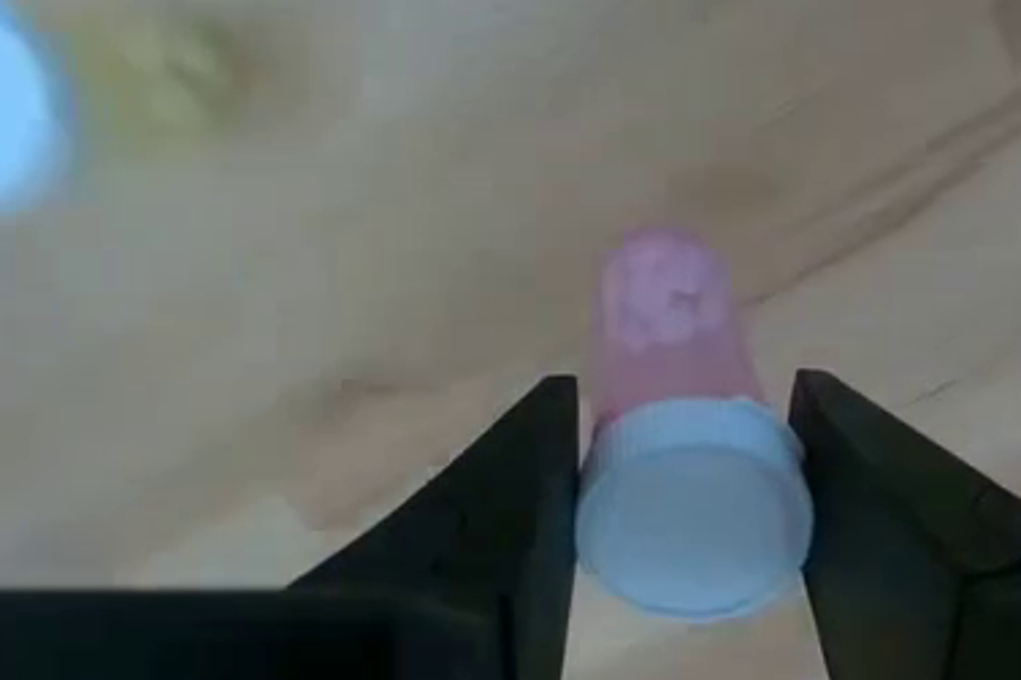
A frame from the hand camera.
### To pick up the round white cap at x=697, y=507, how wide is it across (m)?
Roughly 0.023 metres

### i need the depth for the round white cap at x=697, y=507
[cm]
Roughly 8.7 centimetres

